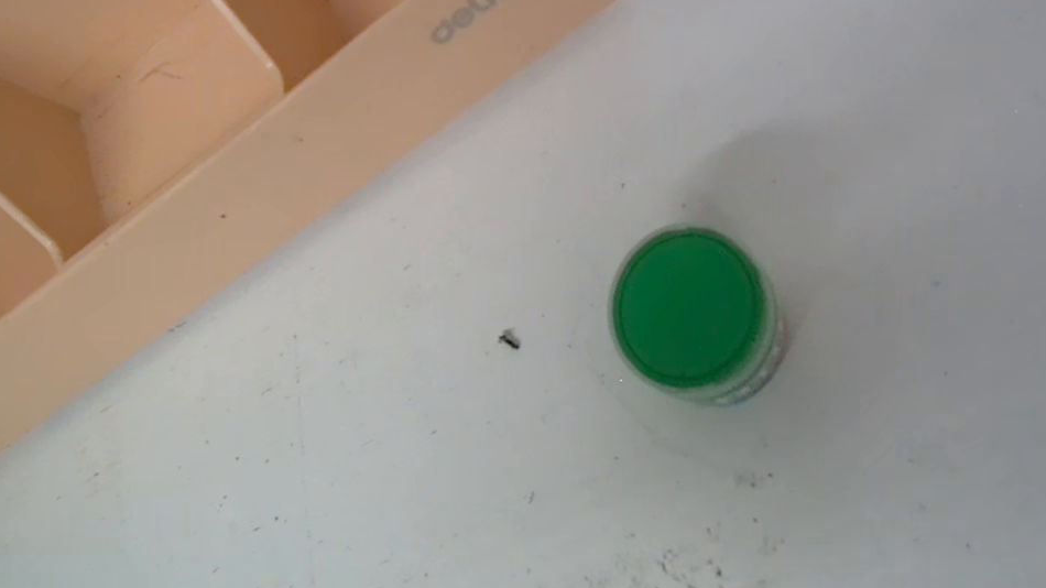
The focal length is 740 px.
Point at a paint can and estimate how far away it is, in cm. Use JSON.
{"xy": [687, 309], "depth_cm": 14.8}
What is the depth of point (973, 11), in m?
0.17
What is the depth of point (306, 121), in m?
0.19
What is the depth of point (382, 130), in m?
0.20
